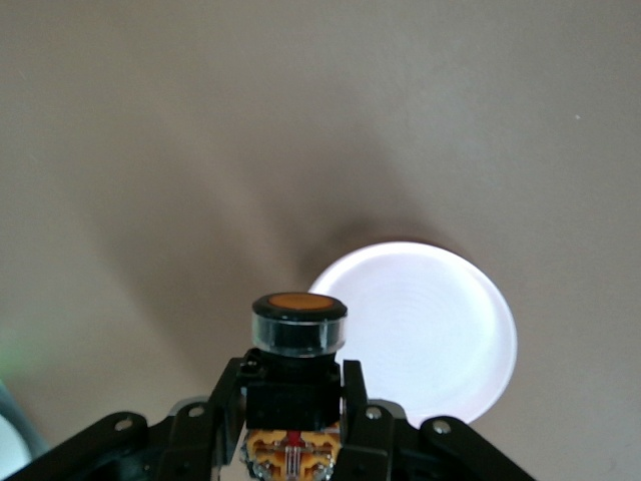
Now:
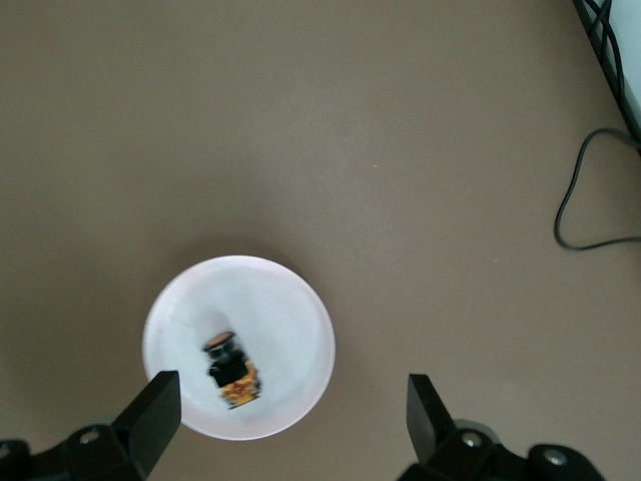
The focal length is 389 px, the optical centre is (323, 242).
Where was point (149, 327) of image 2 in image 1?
hidden
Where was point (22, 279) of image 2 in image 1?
[175, 267]
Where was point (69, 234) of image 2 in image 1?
[214, 222]
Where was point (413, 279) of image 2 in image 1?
[623, 264]
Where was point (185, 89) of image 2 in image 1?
[326, 42]
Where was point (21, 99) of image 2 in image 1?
[154, 79]
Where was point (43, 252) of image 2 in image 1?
[191, 240]
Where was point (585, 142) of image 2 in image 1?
out of view
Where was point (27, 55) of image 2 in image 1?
[155, 27]
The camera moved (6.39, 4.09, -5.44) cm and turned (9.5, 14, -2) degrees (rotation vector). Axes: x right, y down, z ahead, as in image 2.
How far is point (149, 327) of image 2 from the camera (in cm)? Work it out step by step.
In image 1: hidden, so can't triangulate
Estimated depth ≈ 37.6 cm
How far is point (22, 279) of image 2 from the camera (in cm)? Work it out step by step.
In image 1: (175, 267)
Lens distortion: small
Without the rotation = (175, 267) rotated by (-9.5, -14, 2) degrees = (44, 334)
Parallax in y = 334 − 279 = 55 px
Pixels from centre = 334 − 242 = 92 px
Depth = (focal length × move down − pixels from centre × move ahead) / parallax = (389 × 4.09 − 92 × (-5.44)) / 55 = (1591.01 − (-500.48)) / 55 = 2091.49 / 55 = 38.0 cm
